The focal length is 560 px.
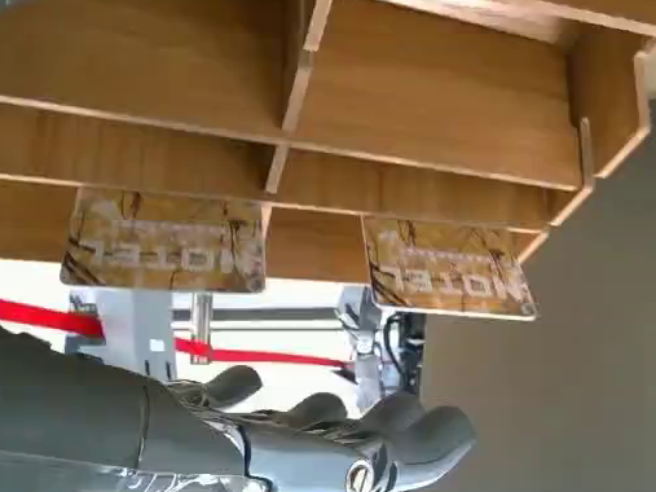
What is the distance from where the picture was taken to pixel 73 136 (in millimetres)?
183

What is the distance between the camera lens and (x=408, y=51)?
0.619ft

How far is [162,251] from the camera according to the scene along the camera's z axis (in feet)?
0.57

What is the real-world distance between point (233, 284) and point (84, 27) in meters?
0.09

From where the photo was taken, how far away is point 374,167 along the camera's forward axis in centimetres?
20.0

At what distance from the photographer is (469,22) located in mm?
200

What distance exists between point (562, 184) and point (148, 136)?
0.457 feet

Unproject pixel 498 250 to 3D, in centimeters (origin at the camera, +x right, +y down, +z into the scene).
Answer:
(6.0, 0.2, 19.8)

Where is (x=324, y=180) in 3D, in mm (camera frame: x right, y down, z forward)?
(-1, -23, 195)

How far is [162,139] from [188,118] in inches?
1.19

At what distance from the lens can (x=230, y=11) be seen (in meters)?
0.18

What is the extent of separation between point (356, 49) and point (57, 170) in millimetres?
104

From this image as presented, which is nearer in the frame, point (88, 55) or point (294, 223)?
point (88, 55)

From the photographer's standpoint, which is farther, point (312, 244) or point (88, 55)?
point (312, 244)

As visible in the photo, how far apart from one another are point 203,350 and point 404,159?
1832mm

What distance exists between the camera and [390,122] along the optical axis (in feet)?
0.58

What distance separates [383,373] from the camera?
6.802 ft

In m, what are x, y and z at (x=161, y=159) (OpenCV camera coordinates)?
(-0.056, -0.029, 0.187)

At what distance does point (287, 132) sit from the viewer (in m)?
0.17

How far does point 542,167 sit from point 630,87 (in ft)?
0.11
